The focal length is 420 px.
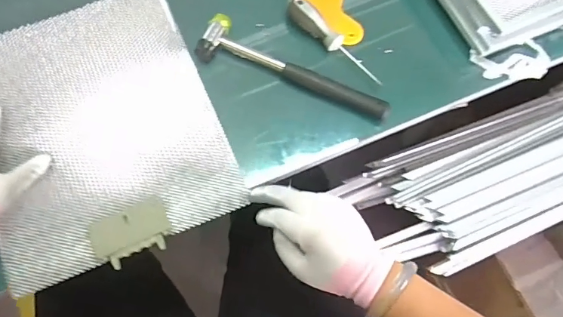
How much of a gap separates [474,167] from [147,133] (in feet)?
1.568

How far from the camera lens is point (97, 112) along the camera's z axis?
0.499m

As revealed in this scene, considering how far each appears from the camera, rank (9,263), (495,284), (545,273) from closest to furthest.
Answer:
1. (9,263)
2. (495,284)
3. (545,273)

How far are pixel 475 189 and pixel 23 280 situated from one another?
1.996ft

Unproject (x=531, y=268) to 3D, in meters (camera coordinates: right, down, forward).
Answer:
(0.505, 0.224, 0.936)

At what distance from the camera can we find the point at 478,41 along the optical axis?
544 millimetres

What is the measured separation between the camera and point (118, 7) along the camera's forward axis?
54.1cm

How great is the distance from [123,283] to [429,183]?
1.693 ft

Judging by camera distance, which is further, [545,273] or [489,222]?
[545,273]

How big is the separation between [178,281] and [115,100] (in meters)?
0.637

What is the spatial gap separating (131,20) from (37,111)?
16.8 cm

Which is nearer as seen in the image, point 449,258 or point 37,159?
point 37,159

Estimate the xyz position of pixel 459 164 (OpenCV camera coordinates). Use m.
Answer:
(0.260, 0.009, 0.667)

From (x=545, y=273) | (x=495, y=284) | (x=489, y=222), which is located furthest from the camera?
(x=545, y=273)

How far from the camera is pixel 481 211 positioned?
2.154 ft

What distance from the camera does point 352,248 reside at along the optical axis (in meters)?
0.444

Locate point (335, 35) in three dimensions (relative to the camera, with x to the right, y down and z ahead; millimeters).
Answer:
(63, -151, 530)

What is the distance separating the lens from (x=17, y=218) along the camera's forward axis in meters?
0.439

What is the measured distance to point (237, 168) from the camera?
48.7 cm

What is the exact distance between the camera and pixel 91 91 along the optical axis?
0.508 meters

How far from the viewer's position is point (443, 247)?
0.665 metres

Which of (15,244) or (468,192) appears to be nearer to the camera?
(15,244)

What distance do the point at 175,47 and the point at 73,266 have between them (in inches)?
11.25
